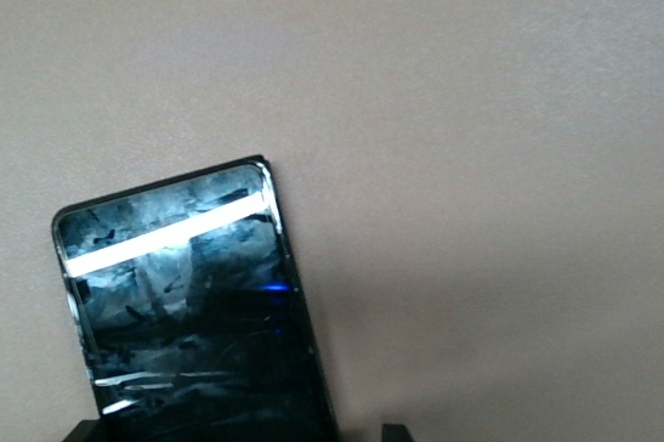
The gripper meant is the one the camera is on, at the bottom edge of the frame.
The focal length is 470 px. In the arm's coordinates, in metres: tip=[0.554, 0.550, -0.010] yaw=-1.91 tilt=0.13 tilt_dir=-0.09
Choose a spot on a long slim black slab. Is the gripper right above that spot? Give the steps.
Long slim black slab: at (203, 372)
Where the gripper would land: (247, 435)
Offset right in the picture ~ -0.011 m
Offset up in the picture ~ 0.026 m
Picture right, in the arm's axes = (cos(yaw), sin(yaw)) = (cos(-1.91), sin(-1.91)) = (-0.333, -0.943)
Picture up, in the arm's axes = (-sin(yaw), cos(yaw)) = (0.943, -0.333)
Move = offset right * picture right + offset up * picture up = -0.011 * (-0.333, -0.943) + 0.026 * (0.943, -0.333) = (0.028, 0.002) m
Target = tip + move = (0.554, 0.550) + (0.028, 0.002) = (0.582, 0.552) m
Distance to move = sqrt(0.028**2 + 0.002**2) = 0.028 m
Lined up (within 0.02 m)? 0.028 >= 0.02, so no
